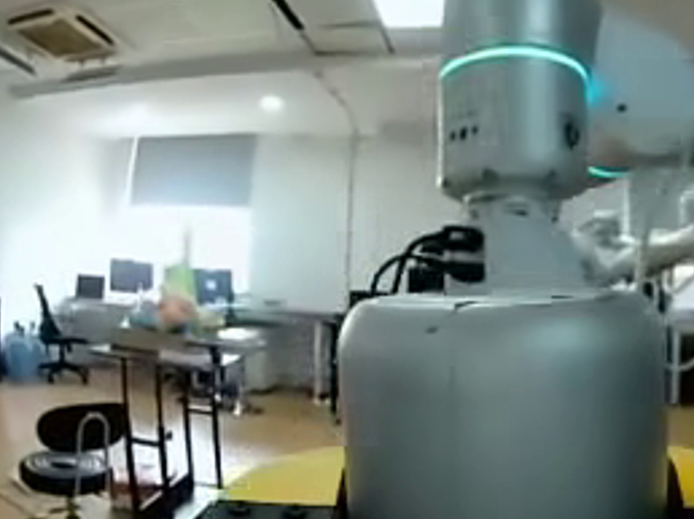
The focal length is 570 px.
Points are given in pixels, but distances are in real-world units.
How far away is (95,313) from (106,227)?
953 mm

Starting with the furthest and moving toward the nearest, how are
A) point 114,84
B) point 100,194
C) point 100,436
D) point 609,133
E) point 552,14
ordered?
point 100,194
point 114,84
point 100,436
point 609,133
point 552,14

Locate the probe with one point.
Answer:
[504, 512]

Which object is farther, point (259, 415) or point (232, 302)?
point (232, 302)

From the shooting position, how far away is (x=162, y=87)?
14.360 ft

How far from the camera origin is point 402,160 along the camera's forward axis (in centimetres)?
480.5

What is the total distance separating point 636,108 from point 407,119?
15.238ft

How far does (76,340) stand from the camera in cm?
482.0

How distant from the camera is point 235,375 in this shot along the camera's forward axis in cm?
497.3

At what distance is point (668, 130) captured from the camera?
349 millimetres

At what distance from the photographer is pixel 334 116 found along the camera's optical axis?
16.013 feet

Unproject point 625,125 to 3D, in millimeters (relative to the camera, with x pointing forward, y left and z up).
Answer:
(349, -188, 93)

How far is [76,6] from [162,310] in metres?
2.398

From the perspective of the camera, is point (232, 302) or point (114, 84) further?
point (232, 302)

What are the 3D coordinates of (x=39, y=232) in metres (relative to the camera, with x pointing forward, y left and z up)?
(4.872, 2.994, 0.172)

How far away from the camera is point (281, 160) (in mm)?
5019

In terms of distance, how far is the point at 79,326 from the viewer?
507.1 cm

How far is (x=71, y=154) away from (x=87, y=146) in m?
0.238
